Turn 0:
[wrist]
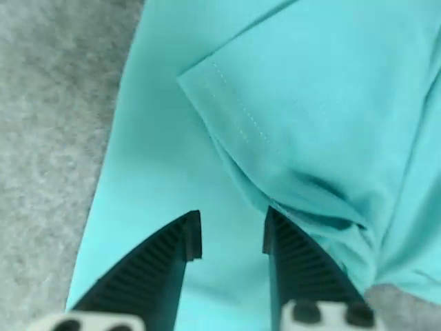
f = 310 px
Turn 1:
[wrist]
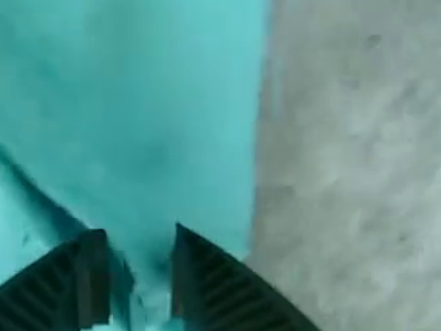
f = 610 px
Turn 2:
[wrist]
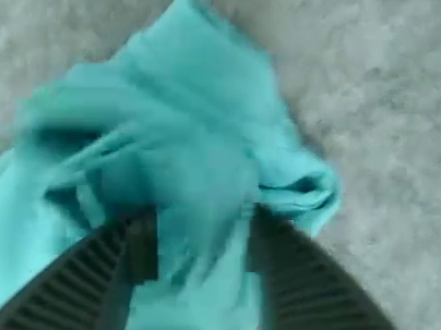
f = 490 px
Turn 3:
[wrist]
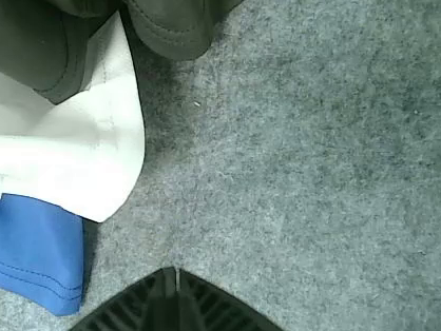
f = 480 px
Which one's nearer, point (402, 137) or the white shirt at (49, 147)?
The white shirt at (49, 147).
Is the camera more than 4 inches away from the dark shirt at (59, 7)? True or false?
True.
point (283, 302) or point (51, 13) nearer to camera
Point (51, 13).
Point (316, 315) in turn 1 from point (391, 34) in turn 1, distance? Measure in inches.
3 inches.
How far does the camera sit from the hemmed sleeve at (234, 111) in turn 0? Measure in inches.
6 inches.
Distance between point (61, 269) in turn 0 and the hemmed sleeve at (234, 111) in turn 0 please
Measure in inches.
5 inches.
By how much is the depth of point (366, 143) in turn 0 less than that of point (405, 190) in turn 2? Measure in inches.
2 inches.
